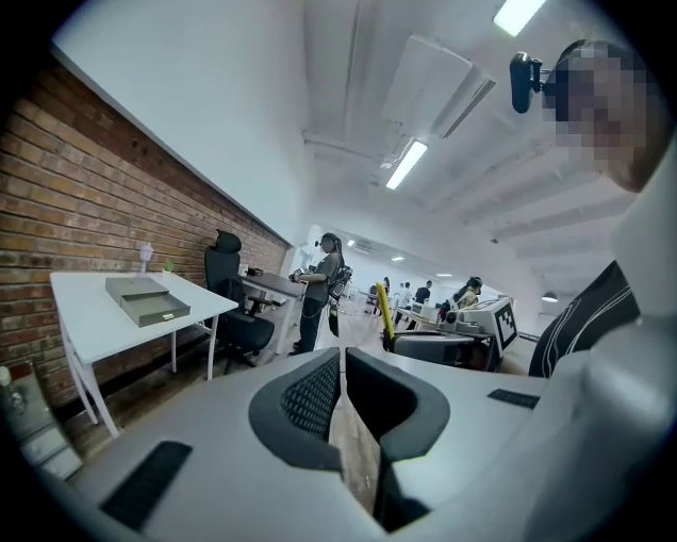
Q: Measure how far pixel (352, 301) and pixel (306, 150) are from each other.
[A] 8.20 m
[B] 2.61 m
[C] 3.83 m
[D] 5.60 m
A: [C] 3.83 m
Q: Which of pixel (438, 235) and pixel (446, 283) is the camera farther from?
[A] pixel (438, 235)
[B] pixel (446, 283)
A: [B] pixel (446, 283)
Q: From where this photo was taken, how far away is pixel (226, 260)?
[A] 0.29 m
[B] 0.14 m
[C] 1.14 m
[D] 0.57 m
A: [C] 1.14 m
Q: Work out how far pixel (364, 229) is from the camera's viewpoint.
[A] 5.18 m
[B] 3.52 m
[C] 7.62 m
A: [B] 3.52 m
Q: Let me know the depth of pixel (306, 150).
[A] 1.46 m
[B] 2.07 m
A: [B] 2.07 m
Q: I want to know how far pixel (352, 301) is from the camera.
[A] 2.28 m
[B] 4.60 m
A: [B] 4.60 m
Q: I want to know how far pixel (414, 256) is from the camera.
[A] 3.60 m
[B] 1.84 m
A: [A] 3.60 m
